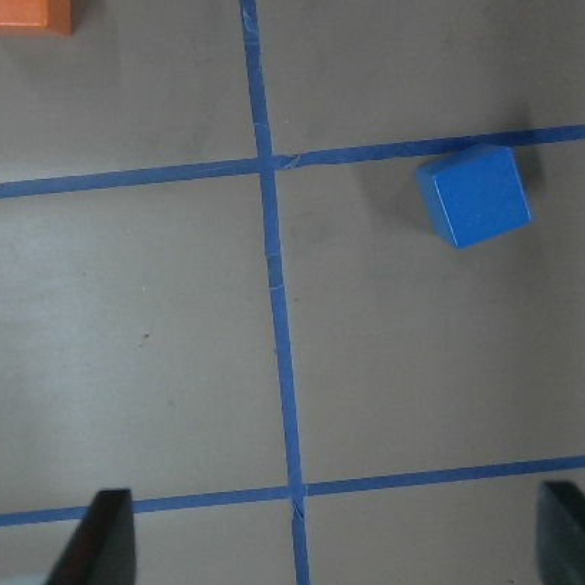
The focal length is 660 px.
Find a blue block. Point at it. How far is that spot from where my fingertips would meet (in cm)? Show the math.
Where the fingertips would meet: at (332, 504), depth ≈ 16.0 cm
Blue block: at (474, 196), depth ≈ 39.5 cm
Ahead = object depth - fingertip depth = 39.5 - 16.0 = 23.5 cm
Right of the fingertips ≈ 10.1 cm
Down from the fingertips ≈ -9.5 cm
Total distance = √(ahead² + right² + down²) = √(23.5² + 10.1² + (-9.5)²) = 27.3 cm
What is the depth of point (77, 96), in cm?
42.4
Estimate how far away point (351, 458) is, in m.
0.48
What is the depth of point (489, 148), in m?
0.41
